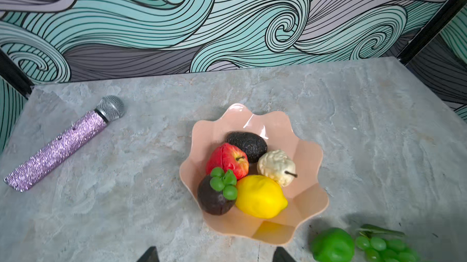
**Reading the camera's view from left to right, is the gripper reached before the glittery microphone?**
No

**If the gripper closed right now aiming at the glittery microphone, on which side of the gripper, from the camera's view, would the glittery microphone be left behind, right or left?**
Left

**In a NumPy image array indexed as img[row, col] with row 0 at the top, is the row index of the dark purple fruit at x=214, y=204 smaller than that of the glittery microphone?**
No

